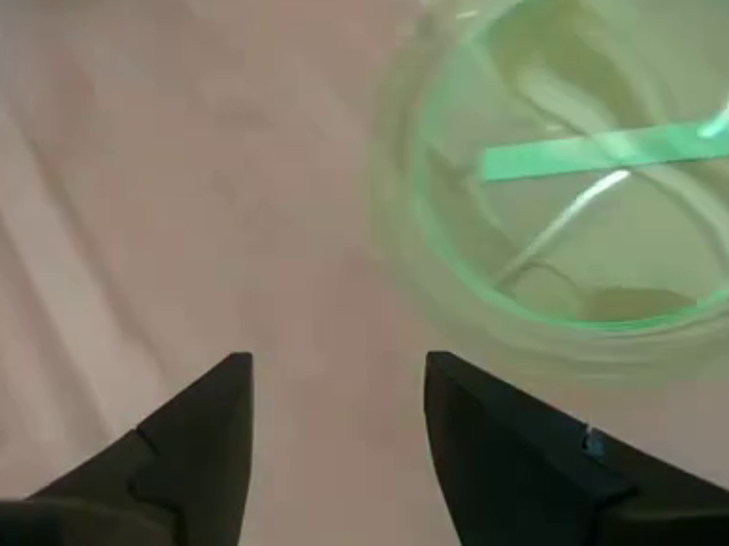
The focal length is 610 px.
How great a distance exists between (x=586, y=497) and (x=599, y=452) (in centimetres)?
1.0

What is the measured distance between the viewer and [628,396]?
0.207 meters

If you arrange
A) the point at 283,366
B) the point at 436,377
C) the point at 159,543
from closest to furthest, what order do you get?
the point at 159,543, the point at 436,377, the point at 283,366

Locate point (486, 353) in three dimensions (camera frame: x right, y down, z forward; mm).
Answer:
(42, 28, 224)

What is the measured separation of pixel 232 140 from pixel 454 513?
0.703 feet

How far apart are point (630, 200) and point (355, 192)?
9.7 cm

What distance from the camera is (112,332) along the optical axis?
29.0 centimetres

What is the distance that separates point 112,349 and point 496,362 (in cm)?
18.4

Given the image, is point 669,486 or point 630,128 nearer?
point 669,486

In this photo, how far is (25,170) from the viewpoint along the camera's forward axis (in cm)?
32.4

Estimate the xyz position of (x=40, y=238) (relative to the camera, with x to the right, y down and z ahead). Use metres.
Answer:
(-0.179, -0.019, 0.315)

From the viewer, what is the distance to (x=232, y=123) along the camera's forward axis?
0.272 metres

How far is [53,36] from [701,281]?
33.2cm

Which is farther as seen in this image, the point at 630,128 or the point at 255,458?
the point at 255,458

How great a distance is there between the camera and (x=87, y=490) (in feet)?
0.184

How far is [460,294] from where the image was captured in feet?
0.753

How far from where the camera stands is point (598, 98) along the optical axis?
0.217 meters

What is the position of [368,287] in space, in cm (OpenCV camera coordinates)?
(0.1, 0.6, 24.2)

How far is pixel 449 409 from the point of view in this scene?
0.096 meters

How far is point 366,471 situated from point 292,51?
178 mm

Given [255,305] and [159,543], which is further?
[255,305]

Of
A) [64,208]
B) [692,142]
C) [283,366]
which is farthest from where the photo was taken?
[64,208]

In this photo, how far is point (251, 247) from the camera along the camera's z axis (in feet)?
0.865
